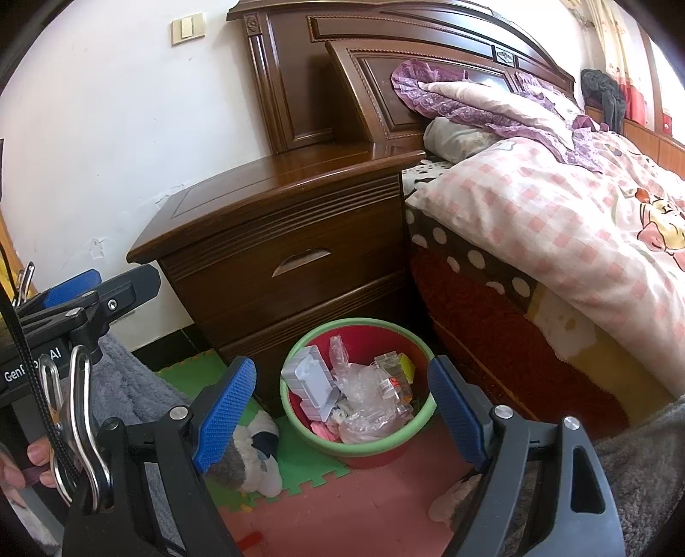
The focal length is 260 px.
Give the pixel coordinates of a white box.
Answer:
[311,381]

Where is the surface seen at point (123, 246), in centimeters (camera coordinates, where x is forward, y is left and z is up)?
(46.4, 52.2, 9.8)

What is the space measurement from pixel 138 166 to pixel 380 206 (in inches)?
20.80

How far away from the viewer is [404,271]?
0.353m

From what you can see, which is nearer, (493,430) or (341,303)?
(493,430)

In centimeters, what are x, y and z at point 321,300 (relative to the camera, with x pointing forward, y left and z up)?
(31.8, 2.3, -1.7)

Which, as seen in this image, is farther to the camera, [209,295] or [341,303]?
[341,303]

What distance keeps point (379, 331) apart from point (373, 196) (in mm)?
176

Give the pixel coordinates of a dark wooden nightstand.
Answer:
(278, 184)

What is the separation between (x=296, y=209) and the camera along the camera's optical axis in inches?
9.56

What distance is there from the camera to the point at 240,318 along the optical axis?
0.284 meters

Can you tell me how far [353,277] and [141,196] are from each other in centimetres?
51.2

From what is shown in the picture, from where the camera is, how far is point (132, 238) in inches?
18.45

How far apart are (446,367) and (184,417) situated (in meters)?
0.095

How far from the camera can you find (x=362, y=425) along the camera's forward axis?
11.23 inches

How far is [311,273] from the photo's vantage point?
291 mm

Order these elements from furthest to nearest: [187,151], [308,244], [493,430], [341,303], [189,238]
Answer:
[187,151] → [341,303] → [308,244] → [189,238] → [493,430]

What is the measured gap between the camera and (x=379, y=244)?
30.8cm

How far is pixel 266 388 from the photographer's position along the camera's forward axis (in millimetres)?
364

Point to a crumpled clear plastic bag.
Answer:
[368, 390]
